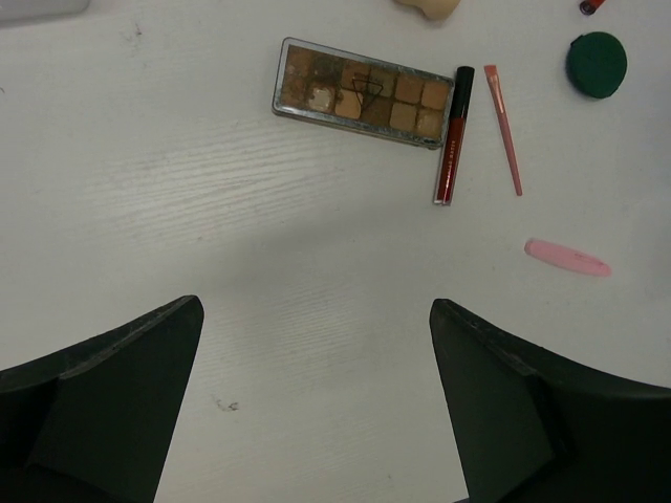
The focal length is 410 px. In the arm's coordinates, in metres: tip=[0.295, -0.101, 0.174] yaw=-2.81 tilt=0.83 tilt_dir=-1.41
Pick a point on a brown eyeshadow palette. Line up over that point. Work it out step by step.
Brown eyeshadow palette: at (327, 86)
Spot straight below the gripper: (286, 266)
Error right in the picture ≈ 0.028 m
Error up in the picture ≈ 0.129 m
Picture right, in the arm's axes = (cos(yaw), sin(yaw)) = (cos(-2.81), sin(-2.81)) = (-0.946, -0.326)
Picture up, in the arm's axes = (-sin(yaw), cos(yaw)) = (0.326, -0.946)
Move = error right × picture right + error up × picture up = 0.028 × (-0.946, -0.326) + 0.129 × (0.326, -0.946) = (0.016, -0.131) m
Target = tip + move = (0.295, -0.101) + (0.016, -0.131) = (0.311, -0.232) m
Length of the move = √(0.016² + (-0.131)²) = 0.132 m
Lined up before the move (within 0.02 m)? 0.132 ≥ 0.02, so no
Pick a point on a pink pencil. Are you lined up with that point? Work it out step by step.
Pink pencil: at (493, 73)
Spot straight below the gripper: (286, 266)
Error right in the picture ≈ 0.159 m
Error up in the picture ≈ 0.148 m
Picture right, in the arm's axes = (cos(yaw), sin(yaw)) = (cos(-2.81), sin(-2.81)) = (-0.946, -0.326)
Picture up, in the arm's axes = (-sin(yaw), cos(yaw)) = (0.326, -0.946)
Move = error right × picture right + error up × picture up = 0.159 × (-0.946, -0.326) + 0.148 × (0.326, -0.946) = (-0.102, -0.192) m
Target = tip + move = (0.295, -0.101) + (-0.102, -0.192) = (0.193, -0.293) m
Length of the move = √((-0.102)² + (-0.192)²) = 0.217 m
Lined up (within 0.02 m)? 0.217 ≥ 0.02, so no
